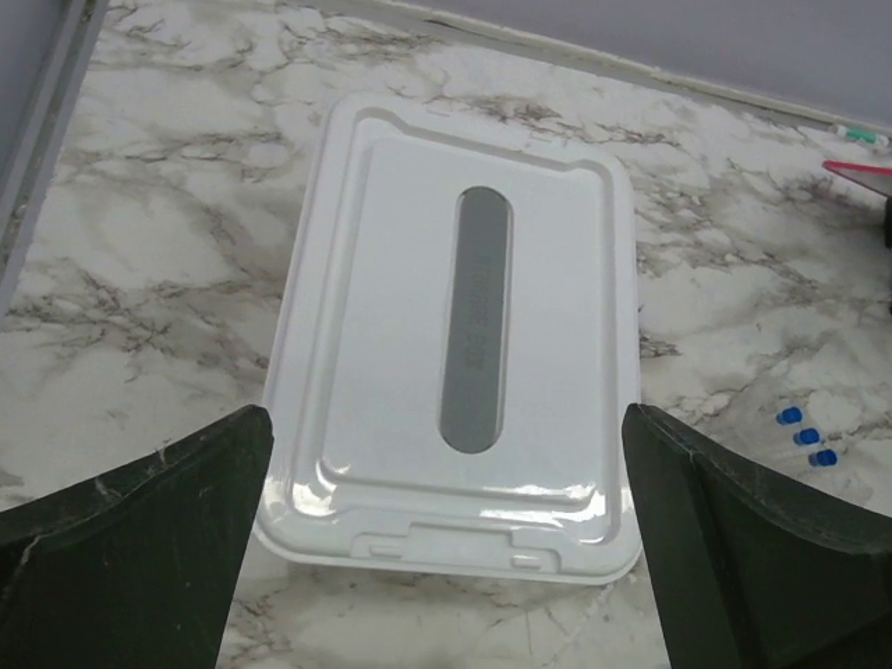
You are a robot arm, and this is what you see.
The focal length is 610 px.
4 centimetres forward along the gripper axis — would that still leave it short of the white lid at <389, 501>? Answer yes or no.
Yes.

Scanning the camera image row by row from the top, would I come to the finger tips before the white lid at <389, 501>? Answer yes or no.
Yes.

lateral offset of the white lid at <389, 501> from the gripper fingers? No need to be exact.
Around 4 centimetres left.

